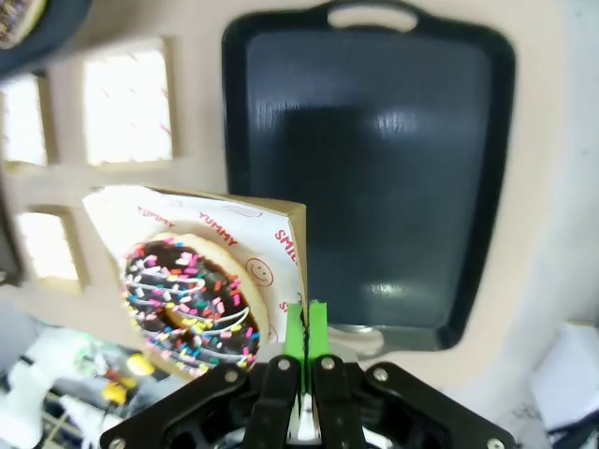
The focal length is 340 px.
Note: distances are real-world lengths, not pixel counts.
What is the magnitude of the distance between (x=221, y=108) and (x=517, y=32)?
1.070 ft

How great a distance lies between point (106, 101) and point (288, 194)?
257mm

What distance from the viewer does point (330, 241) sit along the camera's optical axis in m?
0.38

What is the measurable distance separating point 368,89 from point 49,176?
18.20 inches

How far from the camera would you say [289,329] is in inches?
5.02

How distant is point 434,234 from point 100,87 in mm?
437

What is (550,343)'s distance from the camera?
143.1 centimetres

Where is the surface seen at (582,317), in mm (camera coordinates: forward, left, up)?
(1330, -1480, -455)

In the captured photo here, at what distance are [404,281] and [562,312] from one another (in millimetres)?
1564

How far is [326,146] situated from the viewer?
0.34m

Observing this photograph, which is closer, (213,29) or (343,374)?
(343,374)

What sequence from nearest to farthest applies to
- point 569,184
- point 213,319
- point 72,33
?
1. point 213,319
2. point 72,33
3. point 569,184

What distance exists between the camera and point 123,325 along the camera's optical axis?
1.682 feet

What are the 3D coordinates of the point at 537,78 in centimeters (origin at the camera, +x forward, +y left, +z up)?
(27.3, -24.8, 16.3)

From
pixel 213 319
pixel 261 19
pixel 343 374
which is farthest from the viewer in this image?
pixel 261 19

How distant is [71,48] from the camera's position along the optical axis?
1.051 feet

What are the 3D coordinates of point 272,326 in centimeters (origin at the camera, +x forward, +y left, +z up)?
(16.2, 1.5, -4.7)

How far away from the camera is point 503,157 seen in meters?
0.29

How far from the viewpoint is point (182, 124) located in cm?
35.1

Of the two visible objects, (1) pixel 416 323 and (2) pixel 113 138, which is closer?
(2) pixel 113 138

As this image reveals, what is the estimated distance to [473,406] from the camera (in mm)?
1702

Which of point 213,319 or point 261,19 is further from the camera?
point 261,19

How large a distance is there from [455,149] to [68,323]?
0.72 metres
